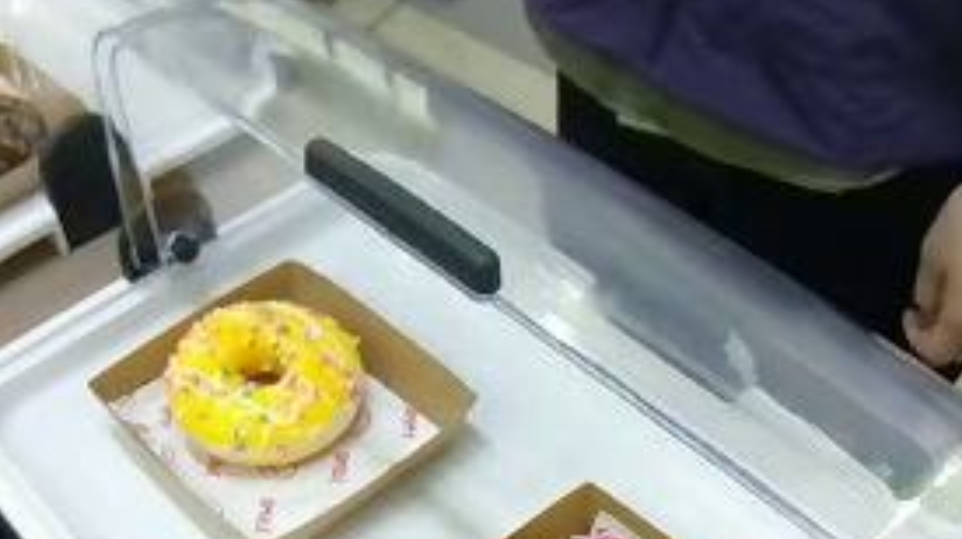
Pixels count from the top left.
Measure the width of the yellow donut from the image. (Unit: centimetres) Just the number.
9.3
